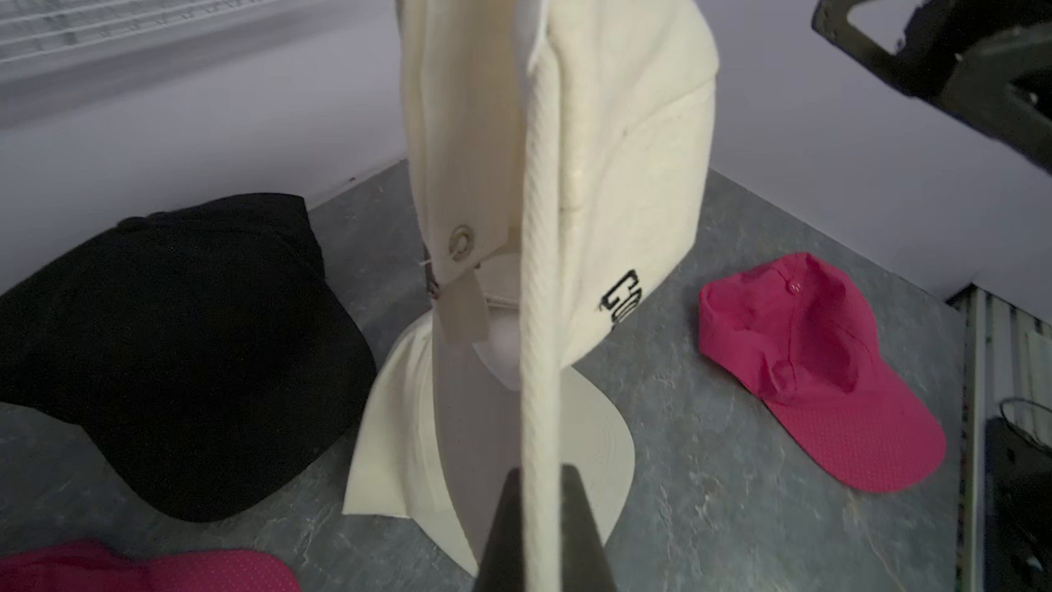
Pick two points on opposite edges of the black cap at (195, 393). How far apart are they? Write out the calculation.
Actual size ~ 20.8 cm
Edge pixels: (103, 232), (257, 503)
Apparent size = sqrt((257 - 103)**2 + (503 - 232)**2) = 312 px
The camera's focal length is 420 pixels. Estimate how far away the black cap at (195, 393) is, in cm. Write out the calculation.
Depth = focal length * actual size / apparent size = 420 * 20.8 / 312 = 28.0 cm
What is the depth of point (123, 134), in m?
0.357
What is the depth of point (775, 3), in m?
0.554
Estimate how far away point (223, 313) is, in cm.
30.1
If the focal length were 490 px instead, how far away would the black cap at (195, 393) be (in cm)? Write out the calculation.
Depth = focal length * actual size / apparent size = 490 * 20.8 / 312 = 32.7 cm
